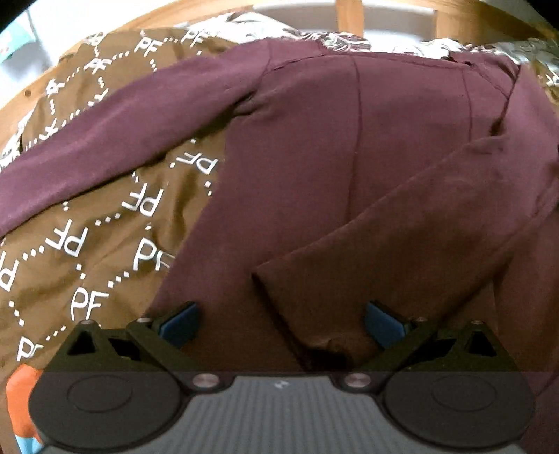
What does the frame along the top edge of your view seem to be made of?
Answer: It seems to be made of light-coloured wood.
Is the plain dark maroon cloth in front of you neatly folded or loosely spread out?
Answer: Loosely spread out and rumpled
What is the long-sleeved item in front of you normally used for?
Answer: It is normally worn as clothing on the upper body.
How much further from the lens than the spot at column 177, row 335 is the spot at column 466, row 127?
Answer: Approximately 3.7 inches.
